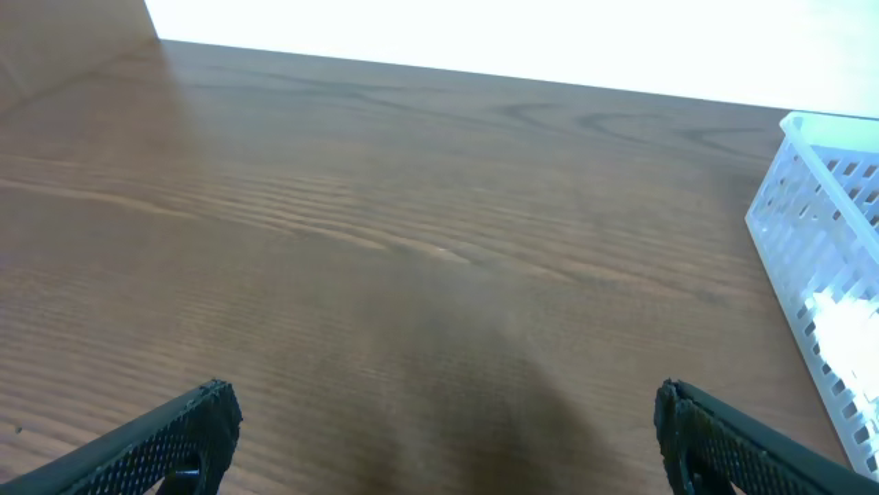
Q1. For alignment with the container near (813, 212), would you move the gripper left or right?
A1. right

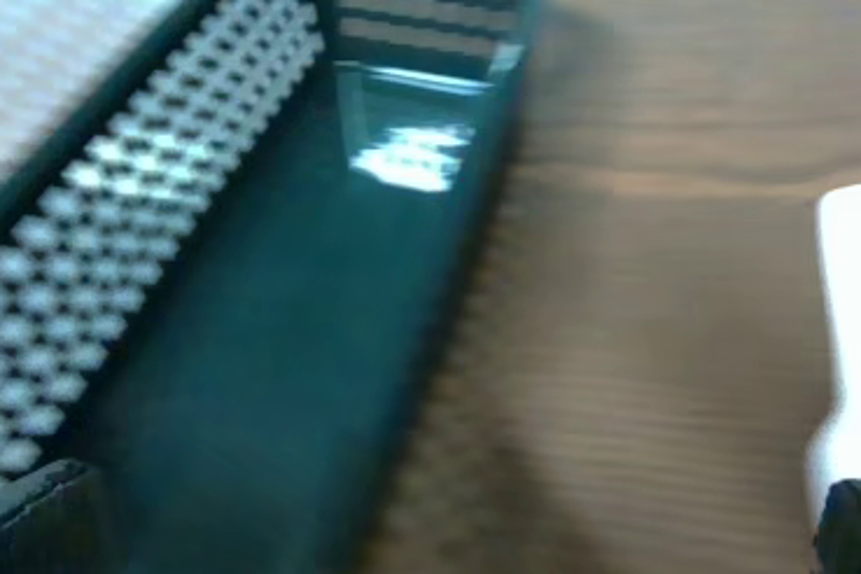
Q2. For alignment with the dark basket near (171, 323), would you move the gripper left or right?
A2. left

